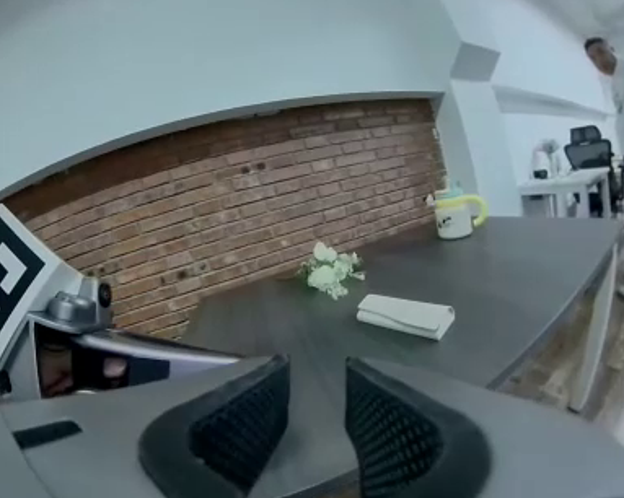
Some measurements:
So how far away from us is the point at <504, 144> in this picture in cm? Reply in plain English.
119cm.
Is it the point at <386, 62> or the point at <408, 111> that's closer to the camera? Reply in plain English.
I'd say the point at <386, 62>.
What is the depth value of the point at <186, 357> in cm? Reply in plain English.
It's 12cm away.
